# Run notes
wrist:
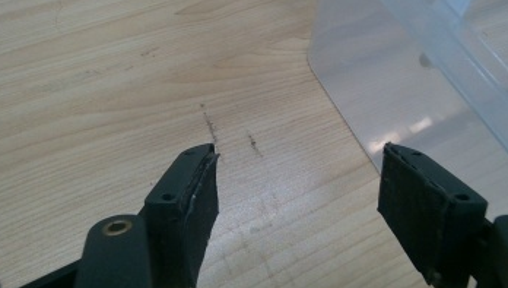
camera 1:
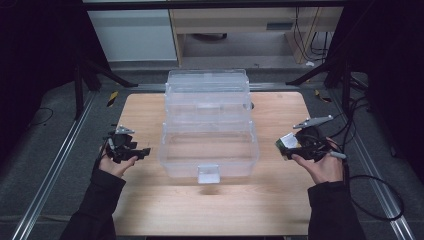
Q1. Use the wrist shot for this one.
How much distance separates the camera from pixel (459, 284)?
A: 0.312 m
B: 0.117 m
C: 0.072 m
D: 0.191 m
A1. C

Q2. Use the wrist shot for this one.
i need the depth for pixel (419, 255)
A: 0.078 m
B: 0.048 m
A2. A

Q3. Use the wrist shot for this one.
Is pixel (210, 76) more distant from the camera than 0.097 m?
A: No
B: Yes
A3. B

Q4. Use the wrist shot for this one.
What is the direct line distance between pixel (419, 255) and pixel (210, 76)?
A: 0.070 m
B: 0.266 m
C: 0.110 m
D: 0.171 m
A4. D

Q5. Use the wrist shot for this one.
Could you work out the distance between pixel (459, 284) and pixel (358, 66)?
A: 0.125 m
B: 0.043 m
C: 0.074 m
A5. A

